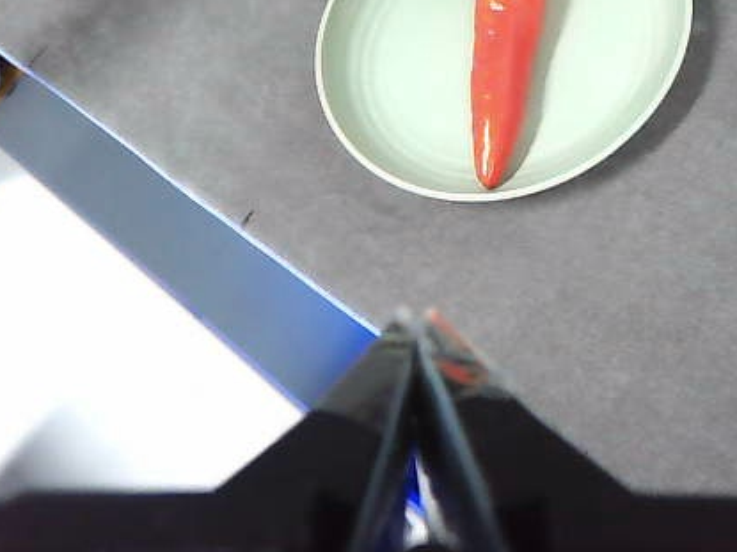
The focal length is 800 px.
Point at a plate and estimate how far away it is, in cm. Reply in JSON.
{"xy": [396, 25], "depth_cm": 46.6}
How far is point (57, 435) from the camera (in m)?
0.429
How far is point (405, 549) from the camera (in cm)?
8.0
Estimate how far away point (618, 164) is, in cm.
39.3
